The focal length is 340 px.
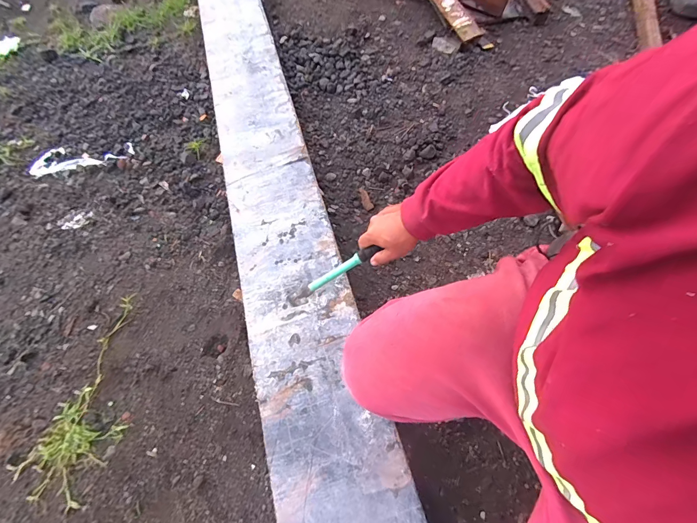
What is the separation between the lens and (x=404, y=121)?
1.085 metres

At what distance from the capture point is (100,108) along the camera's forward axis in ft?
3.958

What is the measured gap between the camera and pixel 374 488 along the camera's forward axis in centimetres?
61.5

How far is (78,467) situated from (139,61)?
1.368 meters

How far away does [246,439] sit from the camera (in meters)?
0.736

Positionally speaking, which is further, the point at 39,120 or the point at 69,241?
the point at 39,120

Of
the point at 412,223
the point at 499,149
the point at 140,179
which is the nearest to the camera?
the point at 499,149

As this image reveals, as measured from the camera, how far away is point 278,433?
0.677 metres

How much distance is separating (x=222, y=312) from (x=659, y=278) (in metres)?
0.854

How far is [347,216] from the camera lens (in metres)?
0.970

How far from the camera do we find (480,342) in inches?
15.88

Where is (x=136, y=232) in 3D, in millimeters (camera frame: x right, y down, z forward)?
(-609, -83, 984)

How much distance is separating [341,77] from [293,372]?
3.288 feet

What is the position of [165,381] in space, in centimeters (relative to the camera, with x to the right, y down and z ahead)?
(-42.4, 27.7, 79.3)

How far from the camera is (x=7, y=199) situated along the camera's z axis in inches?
40.83

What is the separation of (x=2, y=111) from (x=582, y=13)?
208.8 centimetres

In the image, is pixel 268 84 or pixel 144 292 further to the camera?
pixel 268 84

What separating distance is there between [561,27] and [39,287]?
1.810 m

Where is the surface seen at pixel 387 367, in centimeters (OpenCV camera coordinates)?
(4.5, 12.4, 39.8)

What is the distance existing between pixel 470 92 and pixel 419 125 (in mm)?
204

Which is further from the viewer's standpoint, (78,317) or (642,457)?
(78,317)

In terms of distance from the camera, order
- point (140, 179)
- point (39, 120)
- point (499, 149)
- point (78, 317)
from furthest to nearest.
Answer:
point (39, 120) > point (140, 179) > point (78, 317) > point (499, 149)

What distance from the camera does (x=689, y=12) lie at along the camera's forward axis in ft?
3.589
